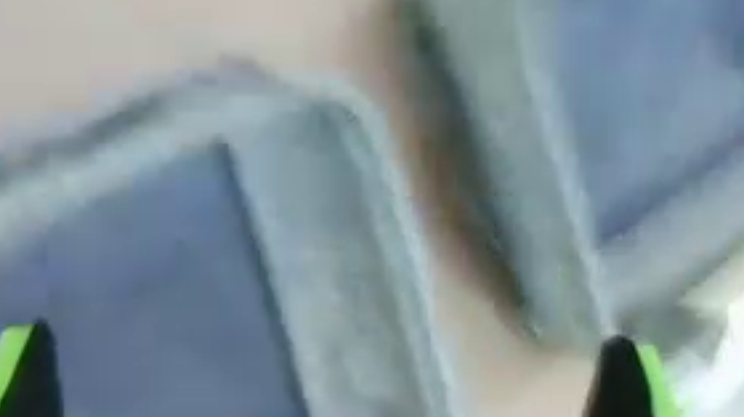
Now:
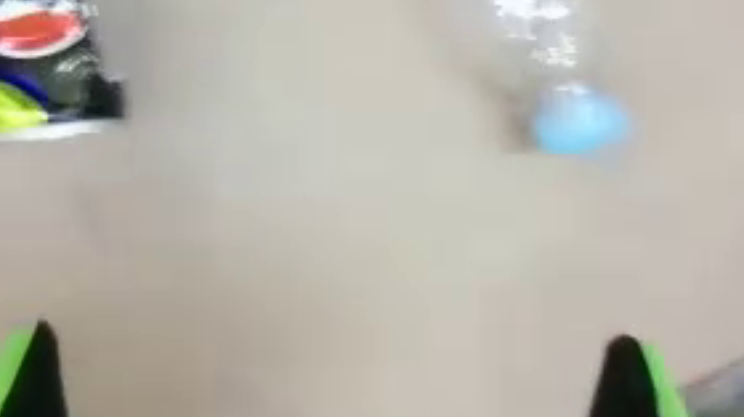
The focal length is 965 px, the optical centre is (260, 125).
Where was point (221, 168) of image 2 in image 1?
out of view
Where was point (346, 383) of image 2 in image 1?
out of view
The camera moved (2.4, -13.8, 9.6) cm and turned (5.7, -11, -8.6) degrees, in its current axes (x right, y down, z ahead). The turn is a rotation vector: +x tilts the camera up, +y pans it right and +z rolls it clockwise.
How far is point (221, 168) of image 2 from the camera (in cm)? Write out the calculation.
Match in image 1: out of view, so can't triangulate
Estimated depth ≈ 35.1 cm
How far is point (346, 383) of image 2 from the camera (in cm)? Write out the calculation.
Match in image 1: out of view, so can't triangulate
Estimated depth ≈ 35.1 cm
